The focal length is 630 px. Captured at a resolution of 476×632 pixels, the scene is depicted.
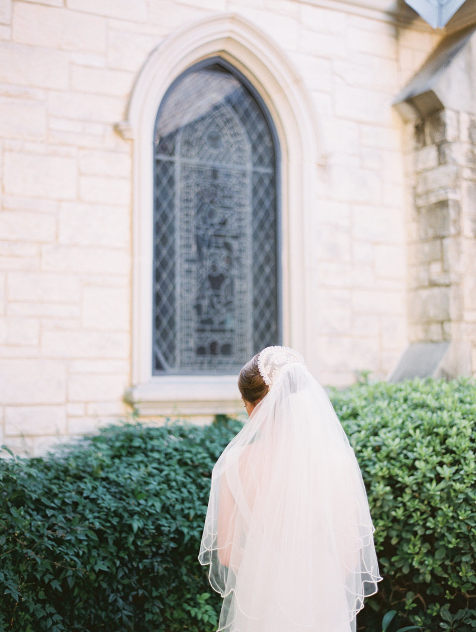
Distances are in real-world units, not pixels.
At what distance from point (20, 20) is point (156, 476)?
3.62 m

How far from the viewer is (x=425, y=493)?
3.65 meters

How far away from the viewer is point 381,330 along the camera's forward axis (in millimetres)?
6129

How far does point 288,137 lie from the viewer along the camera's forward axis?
601 centimetres

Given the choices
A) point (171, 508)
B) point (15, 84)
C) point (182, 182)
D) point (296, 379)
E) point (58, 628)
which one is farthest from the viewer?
point (182, 182)

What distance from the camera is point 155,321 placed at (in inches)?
219

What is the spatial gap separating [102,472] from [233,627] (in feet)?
6.00

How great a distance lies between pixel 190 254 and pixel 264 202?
3.12 feet

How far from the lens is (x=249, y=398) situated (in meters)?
2.68

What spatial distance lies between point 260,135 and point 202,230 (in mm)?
1151

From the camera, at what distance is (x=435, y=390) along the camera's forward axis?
473 centimetres

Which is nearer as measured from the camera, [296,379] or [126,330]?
[296,379]

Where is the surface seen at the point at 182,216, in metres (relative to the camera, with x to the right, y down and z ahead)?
(-0.50, -0.90, 5.75)

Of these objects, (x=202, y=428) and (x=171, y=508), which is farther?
(x=202, y=428)

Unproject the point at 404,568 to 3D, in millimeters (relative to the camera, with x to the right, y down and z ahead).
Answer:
(951, 1446, 3625)

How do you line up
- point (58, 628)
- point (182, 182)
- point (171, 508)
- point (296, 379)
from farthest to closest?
1. point (182, 182)
2. point (171, 508)
3. point (58, 628)
4. point (296, 379)

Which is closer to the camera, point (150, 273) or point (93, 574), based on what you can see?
point (93, 574)

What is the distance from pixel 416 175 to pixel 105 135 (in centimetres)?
305

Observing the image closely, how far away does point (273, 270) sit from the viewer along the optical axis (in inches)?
239

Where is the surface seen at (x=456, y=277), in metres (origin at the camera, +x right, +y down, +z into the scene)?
(2.01, -0.36, 5.85)

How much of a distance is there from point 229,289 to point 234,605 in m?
3.63

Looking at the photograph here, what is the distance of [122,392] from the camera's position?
508 centimetres

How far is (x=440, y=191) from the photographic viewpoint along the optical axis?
235 inches
